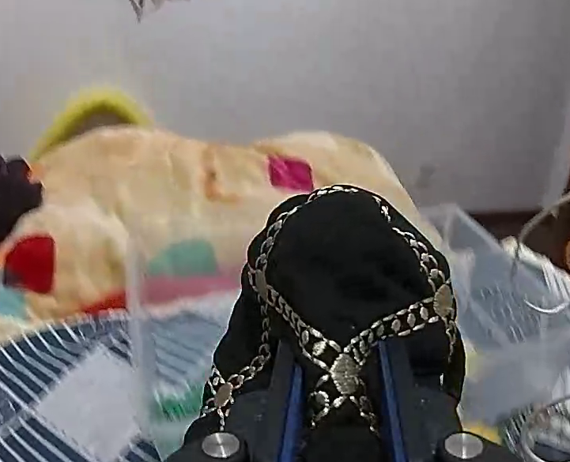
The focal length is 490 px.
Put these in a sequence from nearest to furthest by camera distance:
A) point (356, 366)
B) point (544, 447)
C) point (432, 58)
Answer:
point (356, 366)
point (544, 447)
point (432, 58)

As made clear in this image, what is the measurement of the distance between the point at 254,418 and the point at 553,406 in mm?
288

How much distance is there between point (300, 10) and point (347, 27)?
0.606 ft

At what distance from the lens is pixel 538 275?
41.0 centimetres

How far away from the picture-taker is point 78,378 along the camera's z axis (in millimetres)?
300

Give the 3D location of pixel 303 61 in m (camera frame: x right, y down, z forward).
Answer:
(0.056, -0.581, 1.602)

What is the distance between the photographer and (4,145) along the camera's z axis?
1.388 metres

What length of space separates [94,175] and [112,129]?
138 millimetres

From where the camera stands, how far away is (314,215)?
0.133 meters

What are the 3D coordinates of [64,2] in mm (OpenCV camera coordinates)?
(-690, -683, 1254)

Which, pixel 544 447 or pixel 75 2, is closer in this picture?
pixel 544 447

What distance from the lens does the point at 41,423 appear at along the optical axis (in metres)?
0.264

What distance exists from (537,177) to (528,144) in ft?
0.731

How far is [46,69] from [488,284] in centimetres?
144.9

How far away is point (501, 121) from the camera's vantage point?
2006 millimetres

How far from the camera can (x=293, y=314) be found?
11.5 cm

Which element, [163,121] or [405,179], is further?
[405,179]

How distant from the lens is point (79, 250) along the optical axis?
2.032 feet

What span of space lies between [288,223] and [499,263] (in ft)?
0.811

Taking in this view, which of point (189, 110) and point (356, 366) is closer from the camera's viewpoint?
point (356, 366)

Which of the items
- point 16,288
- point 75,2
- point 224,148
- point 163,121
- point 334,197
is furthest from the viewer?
point 163,121

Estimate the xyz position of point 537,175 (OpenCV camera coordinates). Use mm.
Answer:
(1285, -288, 2242)

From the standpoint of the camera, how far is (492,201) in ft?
7.289
